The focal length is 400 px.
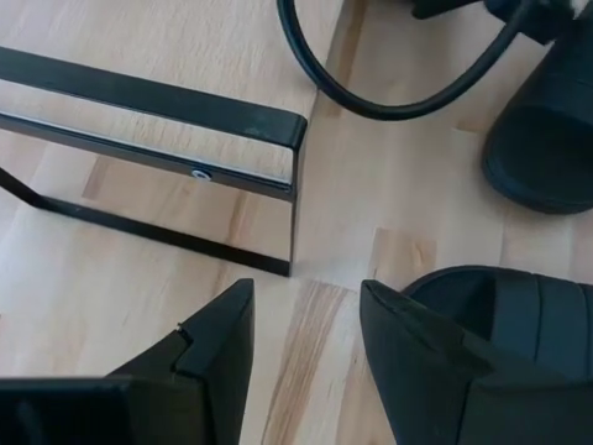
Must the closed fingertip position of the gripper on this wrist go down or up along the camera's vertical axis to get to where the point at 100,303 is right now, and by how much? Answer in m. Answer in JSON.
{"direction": "down", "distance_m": 0.038}

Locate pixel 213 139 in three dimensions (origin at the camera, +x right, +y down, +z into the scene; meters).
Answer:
(-0.030, -0.030, 0.143)

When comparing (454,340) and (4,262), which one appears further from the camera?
(4,262)

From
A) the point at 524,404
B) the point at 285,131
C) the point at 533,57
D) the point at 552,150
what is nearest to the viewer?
the point at 524,404

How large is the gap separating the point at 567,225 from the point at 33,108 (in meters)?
0.34

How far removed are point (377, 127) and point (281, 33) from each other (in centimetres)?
17.7

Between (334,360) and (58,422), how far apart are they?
9.80 inches

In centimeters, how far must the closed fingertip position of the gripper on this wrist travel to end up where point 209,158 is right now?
6.4

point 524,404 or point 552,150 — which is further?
point 552,150

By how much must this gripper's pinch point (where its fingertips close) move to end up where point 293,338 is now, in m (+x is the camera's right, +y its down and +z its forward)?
(-0.006, 0.058, 0.161)

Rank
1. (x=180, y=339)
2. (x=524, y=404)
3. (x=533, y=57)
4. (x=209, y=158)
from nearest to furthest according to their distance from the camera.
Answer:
1. (x=524, y=404)
2. (x=180, y=339)
3. (x=209, y=158)
4. (x=533, y=57)

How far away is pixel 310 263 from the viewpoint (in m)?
0.29

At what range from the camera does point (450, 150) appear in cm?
31.4

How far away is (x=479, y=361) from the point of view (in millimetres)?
64

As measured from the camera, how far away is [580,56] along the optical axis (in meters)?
0.28

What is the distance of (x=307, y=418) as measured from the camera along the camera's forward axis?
0.26 metres

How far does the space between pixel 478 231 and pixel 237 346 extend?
259 millimetres

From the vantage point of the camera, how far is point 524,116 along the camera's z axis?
0.29 m

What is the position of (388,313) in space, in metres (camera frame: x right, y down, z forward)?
(0.019, 0.019, 0.085)

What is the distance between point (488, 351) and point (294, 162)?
70 millimetres

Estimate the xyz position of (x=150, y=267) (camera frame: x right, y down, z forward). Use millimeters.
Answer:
(-106, 33, 283)

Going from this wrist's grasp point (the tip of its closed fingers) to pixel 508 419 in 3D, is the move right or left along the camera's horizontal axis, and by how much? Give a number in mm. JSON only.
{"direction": "right", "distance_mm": 23}

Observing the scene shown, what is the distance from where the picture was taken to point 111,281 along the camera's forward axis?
0.28 metres

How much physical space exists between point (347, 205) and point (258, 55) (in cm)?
16.4

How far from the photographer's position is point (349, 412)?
25.8 cm

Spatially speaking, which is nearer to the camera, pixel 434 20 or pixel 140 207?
pixel 140 207

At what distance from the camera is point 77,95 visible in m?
0.11
